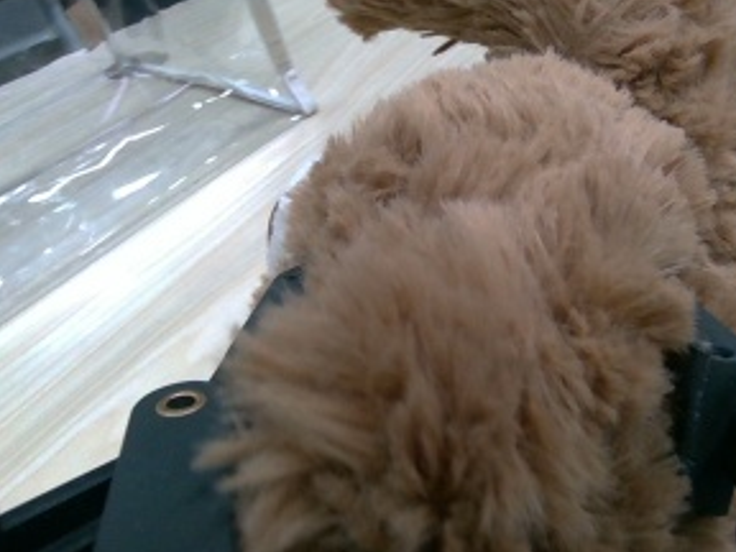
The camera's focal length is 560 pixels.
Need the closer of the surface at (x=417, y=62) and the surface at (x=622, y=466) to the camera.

the surface at (x=622, y=466)

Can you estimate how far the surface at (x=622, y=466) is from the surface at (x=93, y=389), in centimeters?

around 20.5 centimeters

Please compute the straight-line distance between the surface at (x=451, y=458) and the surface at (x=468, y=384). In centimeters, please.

around 0.8 centimeters

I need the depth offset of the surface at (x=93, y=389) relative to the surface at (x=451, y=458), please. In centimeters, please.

around 15.9 centimeters

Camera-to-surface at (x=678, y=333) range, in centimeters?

around 7.1 centimeters

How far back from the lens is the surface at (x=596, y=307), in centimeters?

around 7.0 centimeters

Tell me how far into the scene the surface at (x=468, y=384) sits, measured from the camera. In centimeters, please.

around 6.3 centimeters

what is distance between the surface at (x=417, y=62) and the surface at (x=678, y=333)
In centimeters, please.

around 34.1 centimeters

